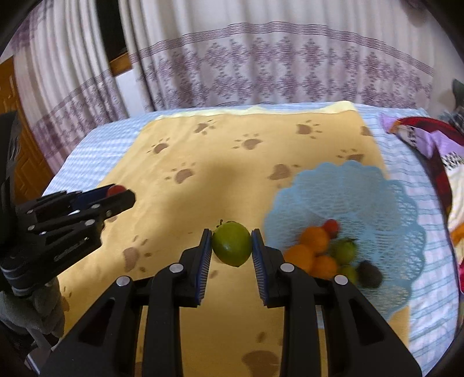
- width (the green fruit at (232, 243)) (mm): 30
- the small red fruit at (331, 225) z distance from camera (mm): 193
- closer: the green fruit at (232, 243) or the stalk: green fruit
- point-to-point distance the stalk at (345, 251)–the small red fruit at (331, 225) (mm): 41
